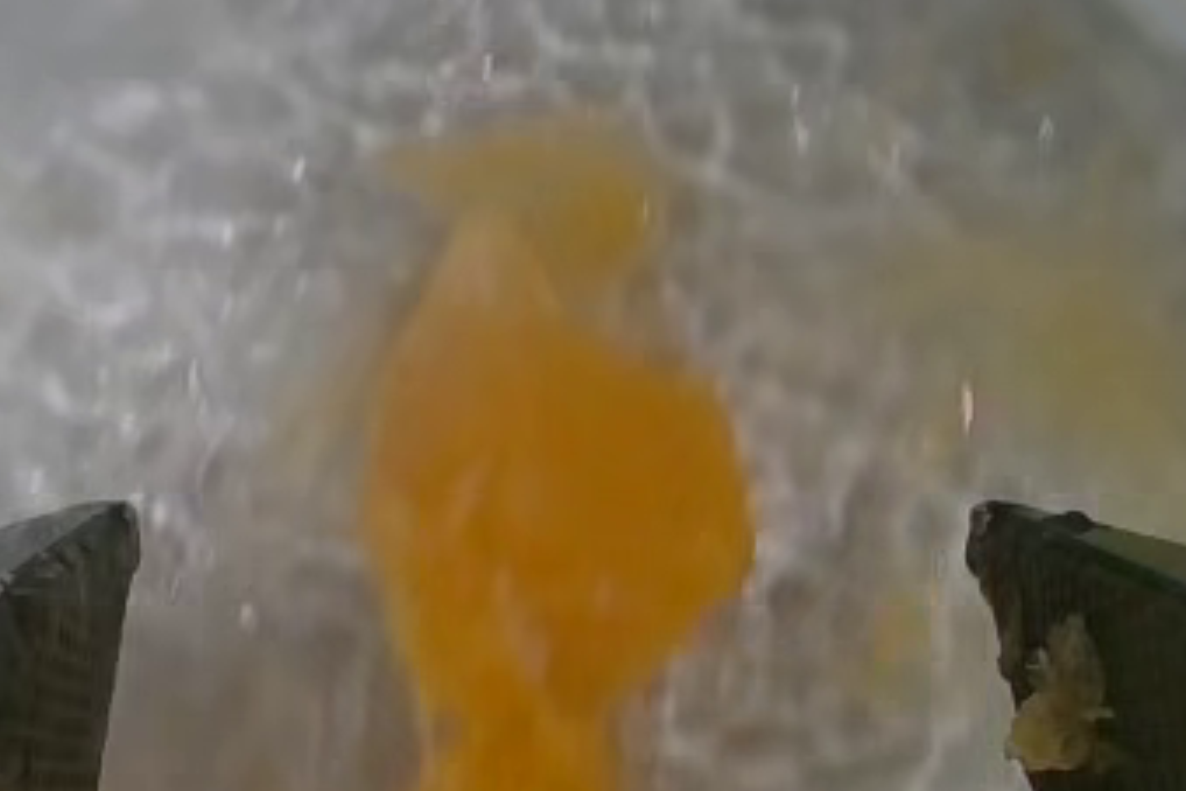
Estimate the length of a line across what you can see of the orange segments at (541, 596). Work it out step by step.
True size ≈ 2.8 cm
Opposite edges: (365, 511), (668, 657)
Size in the image = √((668 - 365)² + (657 - 511)²) = 336 px
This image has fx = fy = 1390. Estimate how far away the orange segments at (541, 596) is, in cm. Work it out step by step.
Depth = focal length · true size / size in the image = 1390 · 2.8 / 336 = 11.6 cm
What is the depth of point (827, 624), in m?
0.110
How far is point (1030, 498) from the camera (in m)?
0.109
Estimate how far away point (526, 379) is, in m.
0.116
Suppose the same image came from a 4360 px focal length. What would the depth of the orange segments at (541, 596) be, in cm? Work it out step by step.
Depth = focal length · true size / size in the image = 4360 · 2.8 / 336 = 36.3 cm
